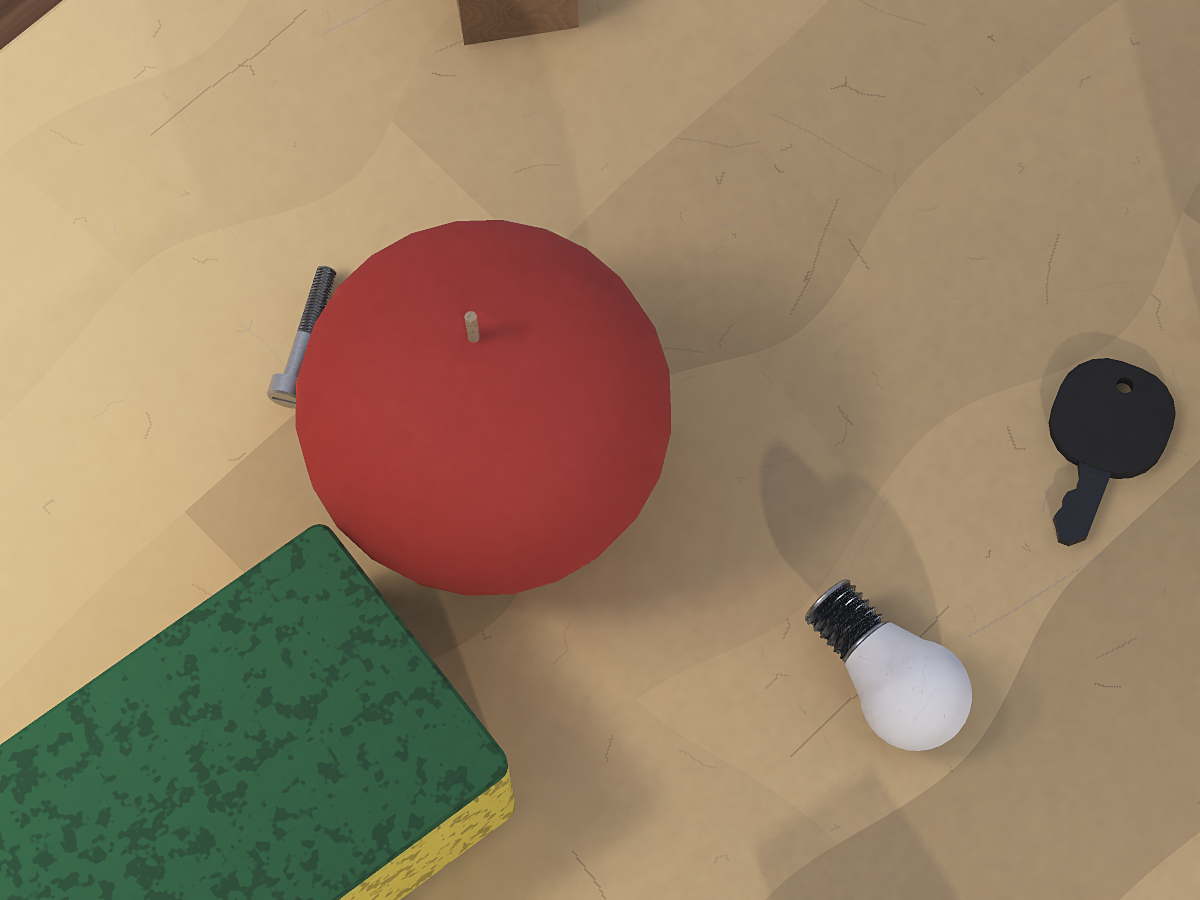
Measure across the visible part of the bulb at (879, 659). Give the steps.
Actual span ≈ 4.3 cm
Opposite edges: (818, 598), (955, 734)
Apparent span = √((955 − 818)² + (734 − 598)²) = 193 px
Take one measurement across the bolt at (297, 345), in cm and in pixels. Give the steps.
Actual span ≈ 3.6 cm
Opposite edges: (280, 404), (322, 265)
Apparent span = √((322 − 280)² + (404 − 265)²) = 145 px
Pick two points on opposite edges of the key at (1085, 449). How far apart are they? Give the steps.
Actual span ≈ 2.3 cm
Opposite edges: (1050, 436), (1145, 472)
Apparent span = √((1145 − 1050)² + (472 − 436)²) = 102 px
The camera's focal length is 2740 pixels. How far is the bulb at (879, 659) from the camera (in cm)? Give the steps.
Depth = focal length × actual span / apparent span = 2740 × 4.3 / 193 = 61.0 cm
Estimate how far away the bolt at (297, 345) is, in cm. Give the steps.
Depth = focal length × actual span / apparent span = 2740 × 3.6 / 145 = 68.0 cm
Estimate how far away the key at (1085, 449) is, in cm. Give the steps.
Depth = focal length × actual span / apparent span = 2740 × 2.3 / 102 = 61.8 cm
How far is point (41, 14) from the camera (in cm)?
142.1
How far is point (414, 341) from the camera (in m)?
0.570
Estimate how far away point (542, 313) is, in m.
0.572
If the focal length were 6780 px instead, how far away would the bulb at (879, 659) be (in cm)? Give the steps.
Depth = focal length × actual span / apparent span = 6780 × 4.3 / 193 = 151.1 cm
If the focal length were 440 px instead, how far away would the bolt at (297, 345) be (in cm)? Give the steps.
Depth = focal length × actual span / apparent span = 440 × 3.6 / 145 = 10.9 cm
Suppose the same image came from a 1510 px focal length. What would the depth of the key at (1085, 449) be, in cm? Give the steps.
Depth = focal length × actual span / apparent span = 1510 × 2.3 / 102 = 34.0 cm
